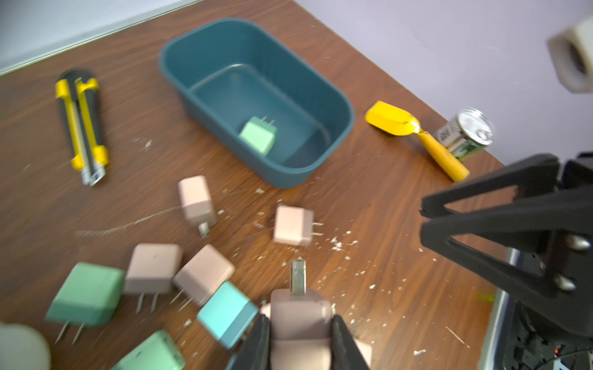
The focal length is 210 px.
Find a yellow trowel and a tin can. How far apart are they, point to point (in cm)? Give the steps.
Yellow trowel: pixel (384, 116), depth ≈ 37.4 cm
Tin can: pixel (466, 135), depth ≈ 34.3 cm
Offset across the image ≈ 13.0 cm
Depth offset = 37.4 − 34.3 = 3.1 cm
Distance = √(offset across the image² + depth offset²) = √(13.0² + 3.1²) = 13.4 cm
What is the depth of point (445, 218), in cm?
12.8
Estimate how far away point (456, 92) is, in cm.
43.5
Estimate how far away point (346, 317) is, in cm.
25.4
